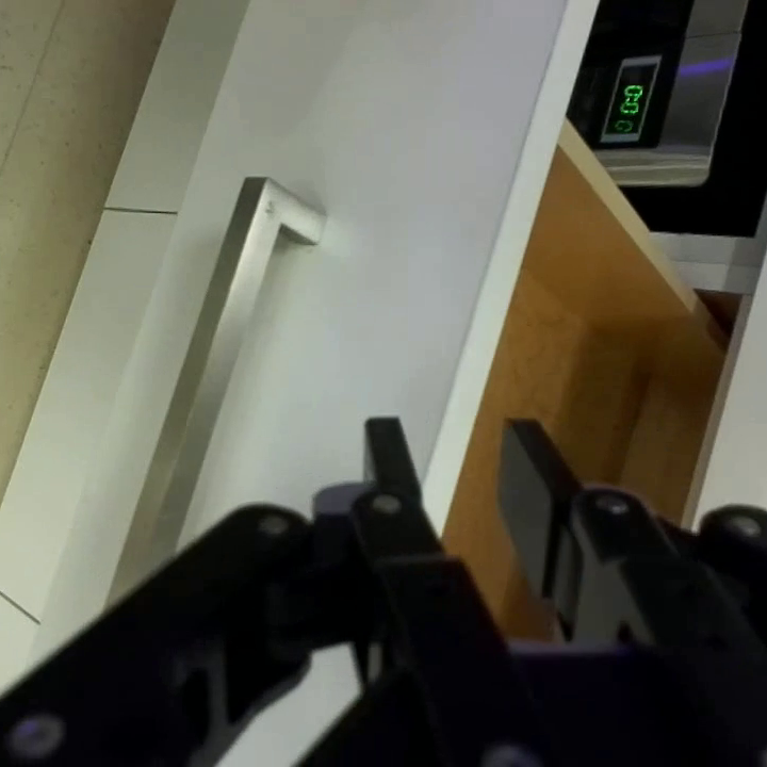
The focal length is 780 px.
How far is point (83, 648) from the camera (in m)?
0.093
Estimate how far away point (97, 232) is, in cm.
95.1
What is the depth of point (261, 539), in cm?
11.5
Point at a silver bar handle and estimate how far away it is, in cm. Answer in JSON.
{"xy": [270, 209], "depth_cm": 26.4}
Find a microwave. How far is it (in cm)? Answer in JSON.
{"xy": [691, 65], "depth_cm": 53.8}
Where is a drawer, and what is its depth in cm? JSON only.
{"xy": [62, 443], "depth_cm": 91.1}
